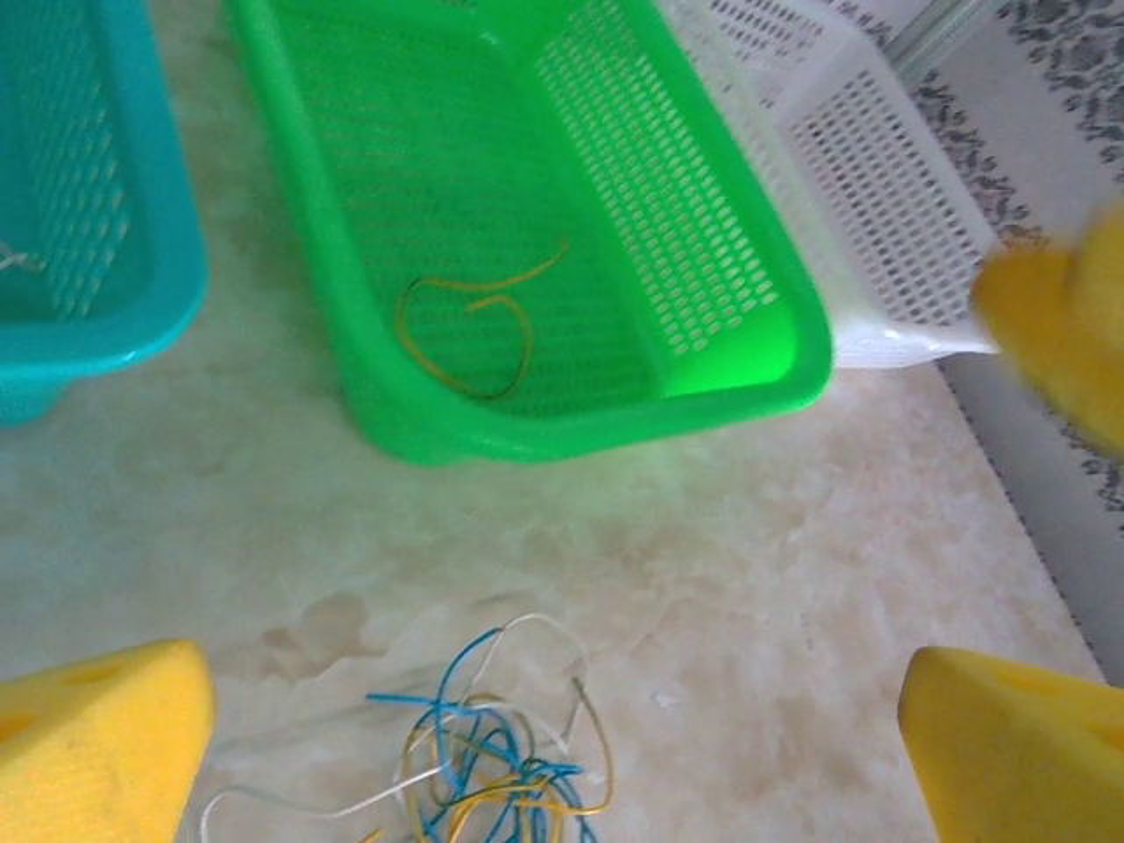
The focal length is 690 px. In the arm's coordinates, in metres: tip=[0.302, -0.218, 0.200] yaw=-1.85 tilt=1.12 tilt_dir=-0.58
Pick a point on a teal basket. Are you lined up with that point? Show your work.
Teal basket: pixel (102, 276)
Going straight down, the gripper lands at: (256, 789)
Offset right in the picture: about -0.089 m
Offset up in the picture: about 0.126 m
Picture right, in the arm's axes = (cos(yaw), sin(yaw)) = (cos(-1.85), sin(-1.85)) = (-0.276, -0.961)
Picture up, in the arm's axes = (-sin(yaw), cos(yaw)) = (0.961, -0.276)
Move = offset right * picture right + offset up * picture up = -0.089 * (-0.276, -0.961) + 0.126 * (0.961, -0.276) = (0.146, 0.051) m
Target = tip + move = (0.302, -0.218) + (0.146, 0.051) = (0.448, -0.167) m
Distance to move = sqrt(0.146^2 + 0.051^2) = 0.155 m
Lined up (within 0.02 m)? 0.155 >= 0.02, so no
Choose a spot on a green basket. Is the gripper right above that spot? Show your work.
Green basket: pixel (459, 139)
Going straight down, the gripper lands at: (256, 789)
Offset right in the picture: about 0.033 m
Offset up in the picture: about 0.352 m
Picture right, in the arm's axes = (cos(yaw), sin(yaw)) = (cos(-1.85), sin(-1.85)) = (-0.276, -0.961)
Picture up, in the arm's axes = (-sin(yaw), cos(yaw)) = (0.961, -0.276)
Move = offset right * picture right + offset up * picture up = 0.033 * (-0.276, -0.961) + 0.352 * (0.961, -0.276) = (0.329, -0.129) m
Target = tip + move = (0.302, -0.218) + (0.329, -0.129) = (0.631, -0.347) m
Distance to move = sqrt(0.329^2 + (-0.129)^2) = 0.353 m
Lined up (within 0.02 m)? 0.353 >= 0.02, so no
